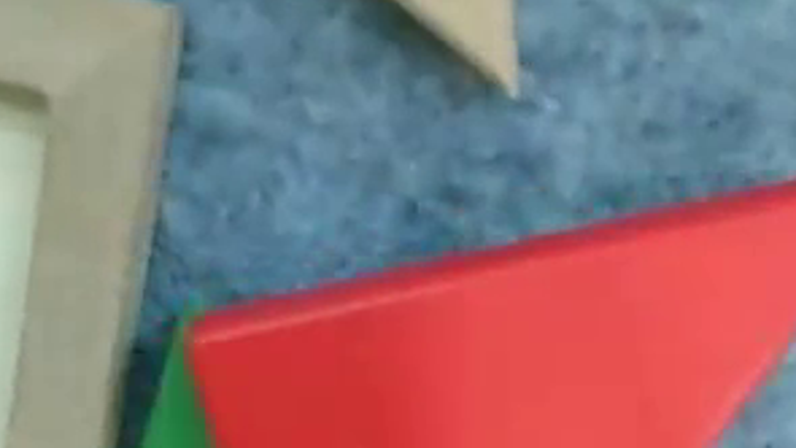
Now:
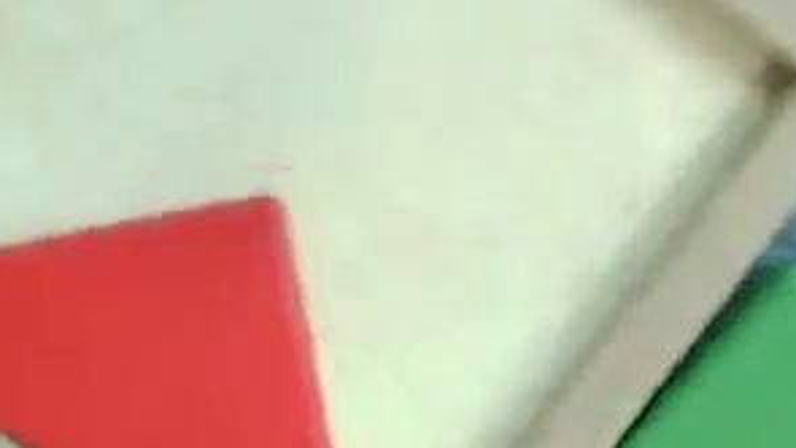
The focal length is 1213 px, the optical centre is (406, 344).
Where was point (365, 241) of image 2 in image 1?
out of view
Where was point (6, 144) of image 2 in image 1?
out of view
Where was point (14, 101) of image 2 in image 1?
out of view
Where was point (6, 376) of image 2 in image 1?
out of view
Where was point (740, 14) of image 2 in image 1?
out of view
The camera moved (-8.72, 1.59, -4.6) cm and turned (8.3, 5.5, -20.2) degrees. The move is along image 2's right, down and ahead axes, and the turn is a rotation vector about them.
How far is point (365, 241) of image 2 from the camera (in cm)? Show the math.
Same point in image 1: out of view, so can't triangulate
Estimated depth ≈ 17.0 cm
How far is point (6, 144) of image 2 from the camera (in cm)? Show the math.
Same point in image 1: out of view, so can't triangulate
Estimated depth ≈ 16.9 cm
